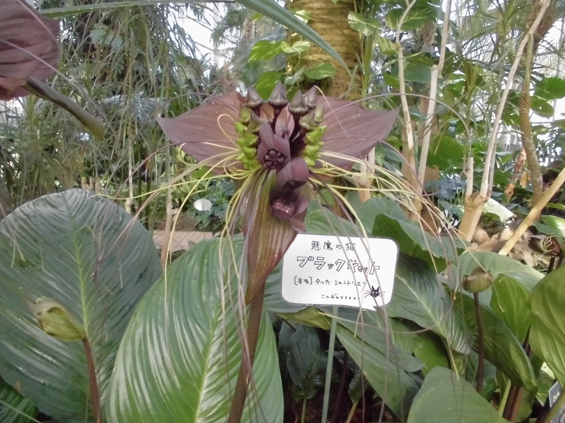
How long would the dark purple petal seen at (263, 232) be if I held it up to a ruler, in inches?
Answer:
4
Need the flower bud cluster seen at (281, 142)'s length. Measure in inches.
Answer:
4
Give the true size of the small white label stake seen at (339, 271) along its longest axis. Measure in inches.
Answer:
5
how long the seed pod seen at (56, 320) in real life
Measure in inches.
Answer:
2
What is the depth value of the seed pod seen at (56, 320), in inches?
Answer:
15
